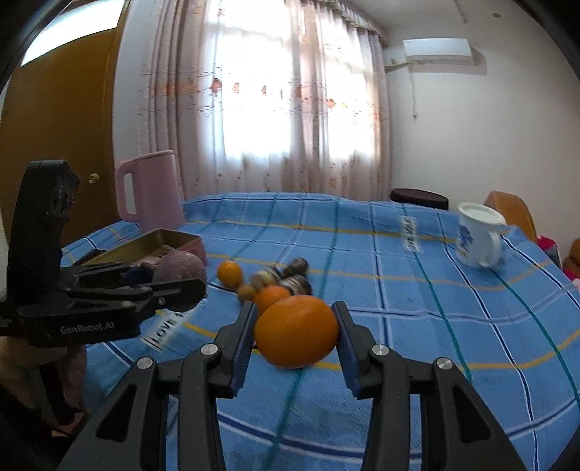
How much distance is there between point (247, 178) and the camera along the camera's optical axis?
1341mm

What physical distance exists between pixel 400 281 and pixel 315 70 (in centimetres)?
172.9

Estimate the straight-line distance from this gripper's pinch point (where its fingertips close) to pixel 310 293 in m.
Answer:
0.118

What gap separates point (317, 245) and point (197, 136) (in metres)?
1.013

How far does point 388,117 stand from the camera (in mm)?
1943

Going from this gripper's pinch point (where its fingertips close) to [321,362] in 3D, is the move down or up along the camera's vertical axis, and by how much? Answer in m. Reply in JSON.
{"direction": "down", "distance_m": 0.062}

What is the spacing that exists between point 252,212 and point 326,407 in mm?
467

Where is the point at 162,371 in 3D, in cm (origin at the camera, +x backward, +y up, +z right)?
(-6.3, -4.5, -4.8)

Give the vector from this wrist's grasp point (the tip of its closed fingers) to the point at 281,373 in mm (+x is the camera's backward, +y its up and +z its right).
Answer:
(-36, -67, -11)

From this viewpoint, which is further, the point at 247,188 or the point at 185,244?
the point at 247,188

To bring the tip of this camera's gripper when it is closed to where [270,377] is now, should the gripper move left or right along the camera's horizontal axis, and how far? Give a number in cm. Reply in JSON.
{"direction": "left", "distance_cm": 1.9}

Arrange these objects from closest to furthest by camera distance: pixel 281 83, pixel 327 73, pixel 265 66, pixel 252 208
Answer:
pixel 252 208, pixel 265 66, pixel 281 83, pixel 327 73

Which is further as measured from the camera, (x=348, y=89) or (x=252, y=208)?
(x=348, y=89)

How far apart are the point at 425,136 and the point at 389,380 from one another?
2.649 m

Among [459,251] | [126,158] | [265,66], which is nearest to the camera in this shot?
[459,251]

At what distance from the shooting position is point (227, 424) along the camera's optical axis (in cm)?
11.8

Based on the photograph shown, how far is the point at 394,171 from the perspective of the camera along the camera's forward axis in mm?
2300

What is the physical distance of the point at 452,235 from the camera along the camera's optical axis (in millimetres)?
374

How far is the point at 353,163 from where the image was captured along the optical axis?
194.7 centimetres

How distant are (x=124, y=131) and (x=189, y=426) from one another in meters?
1.290

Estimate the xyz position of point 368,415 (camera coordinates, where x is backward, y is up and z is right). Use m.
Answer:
(-0.120, -0.119, 0.054)

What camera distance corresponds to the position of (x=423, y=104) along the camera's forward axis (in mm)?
1743

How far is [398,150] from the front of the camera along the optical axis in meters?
2.177

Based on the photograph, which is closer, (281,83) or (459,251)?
(459,251)

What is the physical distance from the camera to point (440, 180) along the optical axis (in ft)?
6.329

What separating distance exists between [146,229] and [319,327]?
1.888 feet

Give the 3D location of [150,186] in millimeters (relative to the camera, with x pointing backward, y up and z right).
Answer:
(-465, 161, -360)
